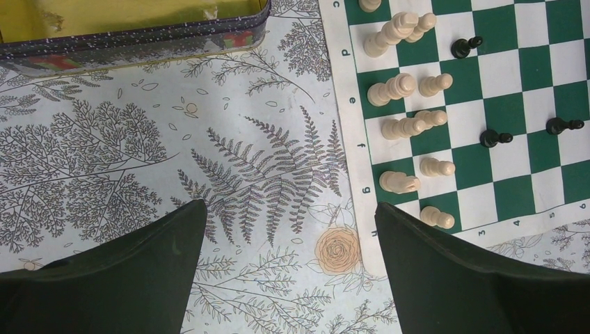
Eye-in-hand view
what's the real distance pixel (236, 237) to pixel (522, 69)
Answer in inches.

Somewhere around 11.2 in.

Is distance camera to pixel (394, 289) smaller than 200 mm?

yes

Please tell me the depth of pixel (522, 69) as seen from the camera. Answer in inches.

10.3 in, roughly.

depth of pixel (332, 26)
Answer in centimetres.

Close to 22.9 cm.

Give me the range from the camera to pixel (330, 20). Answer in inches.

Estimated at 9.0 in.

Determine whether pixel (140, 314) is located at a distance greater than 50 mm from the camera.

yes

